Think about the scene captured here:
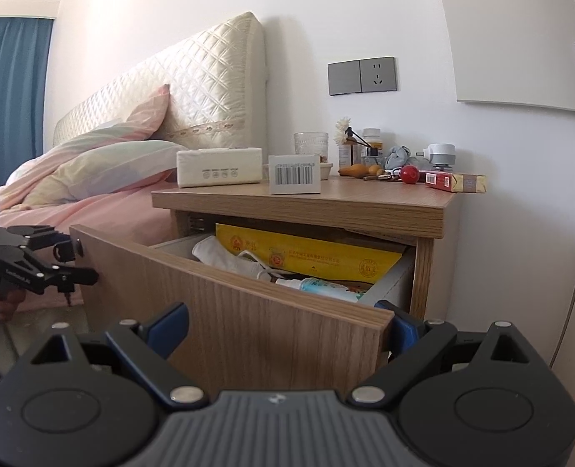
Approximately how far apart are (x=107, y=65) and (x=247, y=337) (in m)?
1.784

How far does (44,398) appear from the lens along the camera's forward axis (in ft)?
0.138

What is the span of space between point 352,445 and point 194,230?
0.470 m

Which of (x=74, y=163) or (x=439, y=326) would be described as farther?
(x=74, y=163)

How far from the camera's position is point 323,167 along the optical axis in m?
0.552

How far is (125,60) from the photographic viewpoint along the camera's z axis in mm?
1189

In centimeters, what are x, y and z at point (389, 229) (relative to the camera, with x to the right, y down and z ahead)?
(8.5, -0.3, 24.8)

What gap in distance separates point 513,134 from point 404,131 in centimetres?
25.7

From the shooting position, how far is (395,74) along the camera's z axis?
0.622 m

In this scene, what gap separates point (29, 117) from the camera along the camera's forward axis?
2.076 metres

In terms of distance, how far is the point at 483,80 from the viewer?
19.52 inches

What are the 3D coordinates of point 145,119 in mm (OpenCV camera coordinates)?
(-415, -336, 800)

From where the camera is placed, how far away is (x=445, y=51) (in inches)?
21.27

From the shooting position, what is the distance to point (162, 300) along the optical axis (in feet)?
0.597

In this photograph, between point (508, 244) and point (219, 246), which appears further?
point (508, 244)

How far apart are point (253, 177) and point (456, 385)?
1.516 ft

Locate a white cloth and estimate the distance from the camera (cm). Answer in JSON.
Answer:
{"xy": [223, 257], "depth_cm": 41.0}

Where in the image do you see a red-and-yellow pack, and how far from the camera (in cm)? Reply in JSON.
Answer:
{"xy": [457, 181], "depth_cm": 32.2}

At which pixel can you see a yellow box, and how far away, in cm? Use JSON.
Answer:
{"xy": [307, 257], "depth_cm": 37.3}

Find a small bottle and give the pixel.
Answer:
(319, 286)

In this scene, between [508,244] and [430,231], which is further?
[508,244]

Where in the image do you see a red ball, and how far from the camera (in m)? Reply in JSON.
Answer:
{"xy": [411, 175], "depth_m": 0.449}
